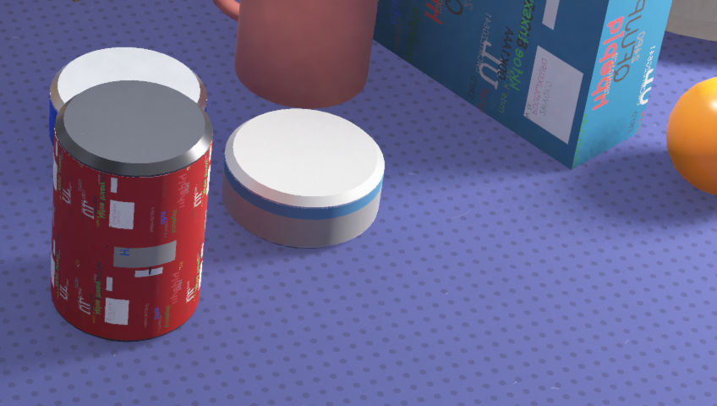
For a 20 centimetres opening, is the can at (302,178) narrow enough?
Yes
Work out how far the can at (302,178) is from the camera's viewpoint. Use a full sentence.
Relative to the camera, the can at (302,178) sits at a depth of 104.3 centimetres.
